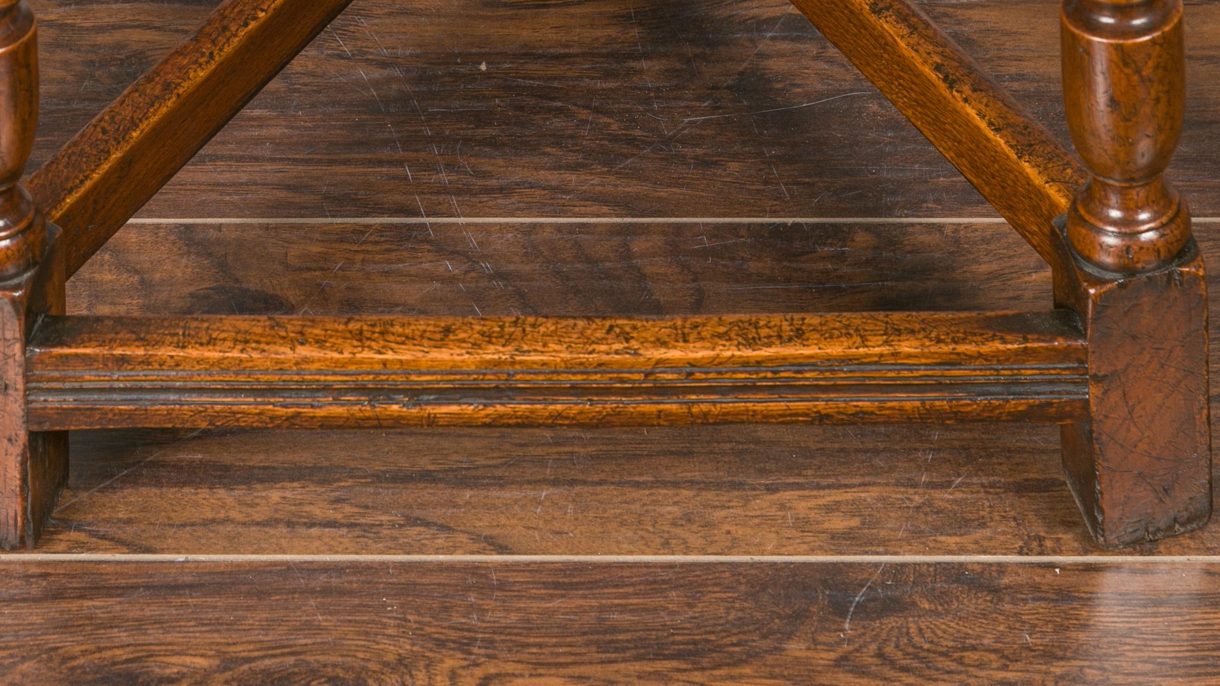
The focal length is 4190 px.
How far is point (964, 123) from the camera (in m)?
1.601
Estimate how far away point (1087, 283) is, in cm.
152.1
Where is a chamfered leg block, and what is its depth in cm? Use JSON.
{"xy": [1139, 403], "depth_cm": 154.0}
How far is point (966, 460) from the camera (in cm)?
160.1
